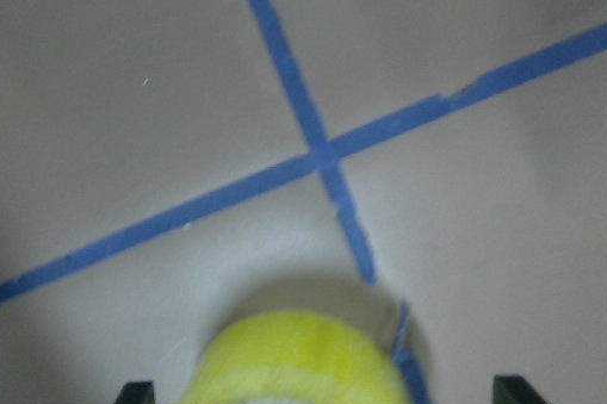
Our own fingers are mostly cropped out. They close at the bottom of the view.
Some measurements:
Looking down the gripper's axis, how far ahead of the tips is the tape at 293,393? Around 4.6 centimetres.
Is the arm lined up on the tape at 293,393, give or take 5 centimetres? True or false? True.
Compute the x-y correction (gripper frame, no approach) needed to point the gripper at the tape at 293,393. 0.7 centimetres left; 2.3 centimetres down.
